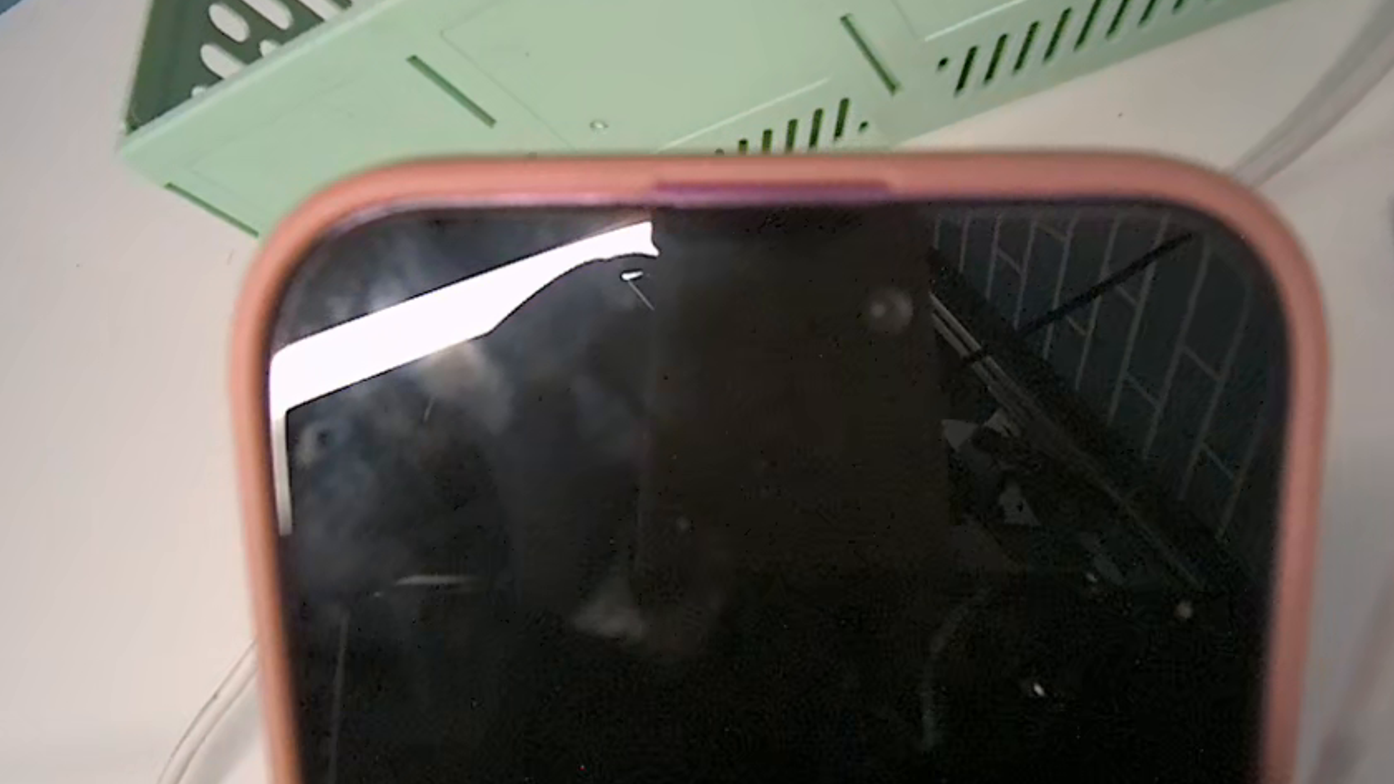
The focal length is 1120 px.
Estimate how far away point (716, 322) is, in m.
0.073
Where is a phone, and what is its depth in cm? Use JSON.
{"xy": [786, 493], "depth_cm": 7.5}
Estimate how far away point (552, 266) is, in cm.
7.3
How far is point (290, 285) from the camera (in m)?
0.074
